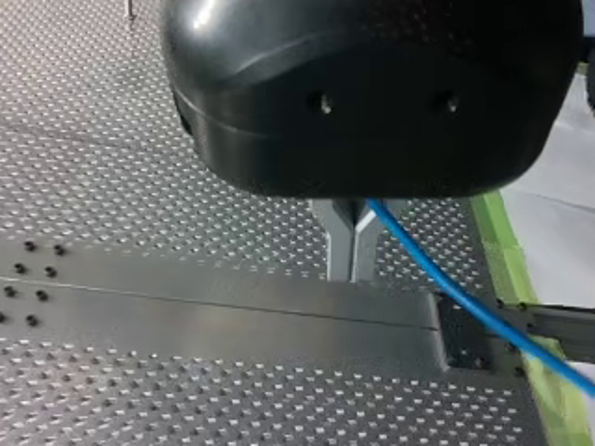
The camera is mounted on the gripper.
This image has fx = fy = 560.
the surface at (132,389) depth value:
51.6 centimeters
depth to the surface at (383,368):
57.6 centimeters
closer one (the surface at (579,407), the surface at (501,259)):
the surface at (579,407)
the surface at (411,335) / the surface at (579,407) distance:
18.6 centimeters
range to the surface at (274,398):
53.4 centimeters
